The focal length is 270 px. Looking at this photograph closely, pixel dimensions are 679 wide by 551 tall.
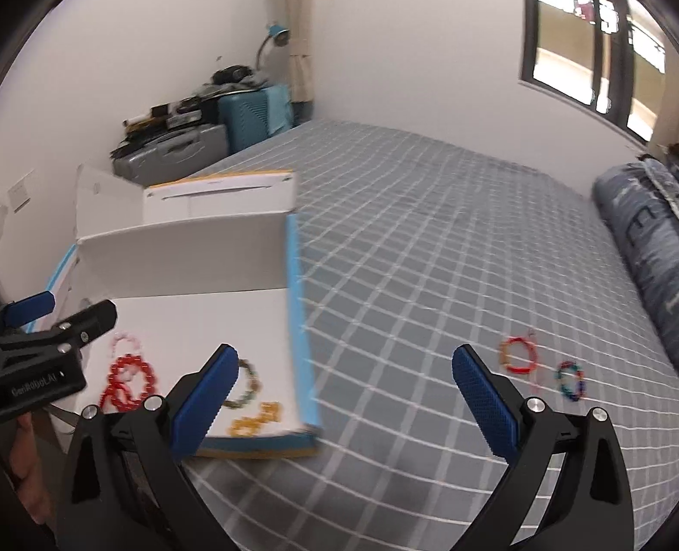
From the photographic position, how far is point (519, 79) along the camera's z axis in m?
0.660

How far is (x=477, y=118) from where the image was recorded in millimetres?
861

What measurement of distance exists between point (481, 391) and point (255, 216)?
27.4 cm

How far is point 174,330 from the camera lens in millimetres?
297

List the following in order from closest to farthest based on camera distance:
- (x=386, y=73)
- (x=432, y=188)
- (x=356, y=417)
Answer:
(x=356, y=417) < (x=432, y=188) < (x=386, y=73)

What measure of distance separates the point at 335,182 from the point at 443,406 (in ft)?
2.041

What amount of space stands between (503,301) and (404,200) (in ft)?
1.214

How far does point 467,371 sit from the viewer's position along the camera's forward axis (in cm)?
9.4

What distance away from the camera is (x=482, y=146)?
3.021ft

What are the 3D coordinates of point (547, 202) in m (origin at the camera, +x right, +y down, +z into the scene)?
(0.728, -0.258, 0.699)

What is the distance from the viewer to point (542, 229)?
0.600 metres

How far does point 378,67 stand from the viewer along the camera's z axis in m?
0.916

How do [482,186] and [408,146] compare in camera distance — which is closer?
[482,186]

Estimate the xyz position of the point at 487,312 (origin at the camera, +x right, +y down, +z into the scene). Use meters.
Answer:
(0.222, 0.056, 0.354)

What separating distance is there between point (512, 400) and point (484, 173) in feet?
3.241

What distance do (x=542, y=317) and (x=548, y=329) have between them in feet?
0.091

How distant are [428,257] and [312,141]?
0.777 m

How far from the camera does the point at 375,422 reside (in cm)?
23.3

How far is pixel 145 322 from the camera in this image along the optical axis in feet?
0.980

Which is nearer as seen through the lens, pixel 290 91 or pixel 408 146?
pixel 408 146

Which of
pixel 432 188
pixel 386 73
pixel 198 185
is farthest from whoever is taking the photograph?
pixel 386 73

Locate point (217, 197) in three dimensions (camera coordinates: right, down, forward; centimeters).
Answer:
(-24.7, -15.7, 48.1)

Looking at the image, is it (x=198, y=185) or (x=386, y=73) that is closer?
(x=198, y=185)
